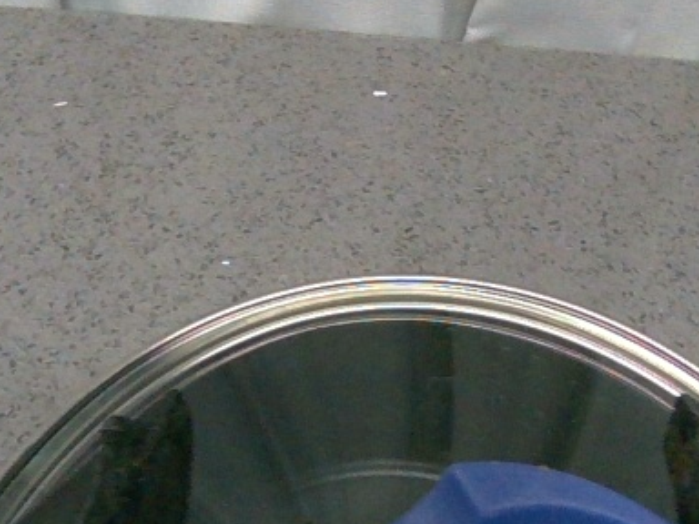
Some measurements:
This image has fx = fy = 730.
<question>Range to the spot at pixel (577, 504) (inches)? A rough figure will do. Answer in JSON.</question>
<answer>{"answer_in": 3}</answer>
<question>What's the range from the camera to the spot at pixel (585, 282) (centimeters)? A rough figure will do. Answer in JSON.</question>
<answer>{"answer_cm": 27}</answer>
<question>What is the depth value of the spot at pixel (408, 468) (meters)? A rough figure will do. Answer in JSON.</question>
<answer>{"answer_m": 0.19}</answer>
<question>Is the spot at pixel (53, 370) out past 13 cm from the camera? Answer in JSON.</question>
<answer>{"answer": true}</answer>
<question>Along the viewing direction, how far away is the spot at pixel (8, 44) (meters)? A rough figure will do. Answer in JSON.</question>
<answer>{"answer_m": 0.34}</answer>
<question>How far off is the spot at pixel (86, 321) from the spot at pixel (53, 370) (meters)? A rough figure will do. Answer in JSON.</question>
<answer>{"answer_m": 0.02}</answer>
